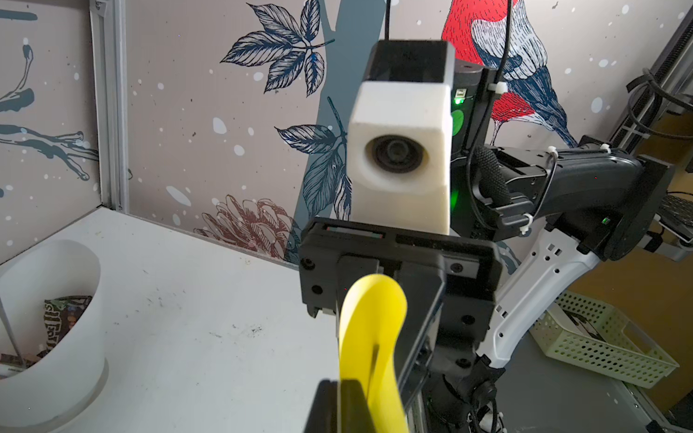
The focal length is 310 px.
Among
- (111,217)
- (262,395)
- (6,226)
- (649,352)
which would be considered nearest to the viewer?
(262,395)

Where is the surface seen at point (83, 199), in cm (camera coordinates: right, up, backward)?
(-59.0, 3.6, -70.0)

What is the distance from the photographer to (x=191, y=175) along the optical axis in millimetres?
738

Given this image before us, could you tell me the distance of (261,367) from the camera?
0.505 metres

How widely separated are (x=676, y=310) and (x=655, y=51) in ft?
2.362

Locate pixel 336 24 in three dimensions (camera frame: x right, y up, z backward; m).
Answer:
(-0.019, 0.337, -0.587)

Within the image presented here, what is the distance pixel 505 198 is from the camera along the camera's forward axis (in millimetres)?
233

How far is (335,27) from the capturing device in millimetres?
589

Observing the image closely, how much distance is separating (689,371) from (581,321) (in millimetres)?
483

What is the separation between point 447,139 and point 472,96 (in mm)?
126

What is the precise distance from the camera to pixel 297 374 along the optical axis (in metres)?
0.513

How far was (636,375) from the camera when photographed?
730 mm

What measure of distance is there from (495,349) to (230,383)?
387 millimetres

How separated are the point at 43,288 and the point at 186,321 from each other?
207 millimetres

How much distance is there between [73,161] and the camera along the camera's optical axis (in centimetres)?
66.0

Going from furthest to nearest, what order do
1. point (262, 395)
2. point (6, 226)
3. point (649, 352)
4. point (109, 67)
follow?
point (649, 352) → point (109, 67) → point (6, 226) → point (262, 395)

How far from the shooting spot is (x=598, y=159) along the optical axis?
0.311m

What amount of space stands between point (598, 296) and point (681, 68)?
0.573m

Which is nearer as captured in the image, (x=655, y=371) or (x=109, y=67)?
(x=109, y=67)

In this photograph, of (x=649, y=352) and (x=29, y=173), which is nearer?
(x=29, y=173)

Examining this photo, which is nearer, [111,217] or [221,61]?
[221,61]

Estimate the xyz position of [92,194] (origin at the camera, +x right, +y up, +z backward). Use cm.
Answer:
(-58.8, 4.8, -72.3)

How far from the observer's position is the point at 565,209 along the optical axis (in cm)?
30.6
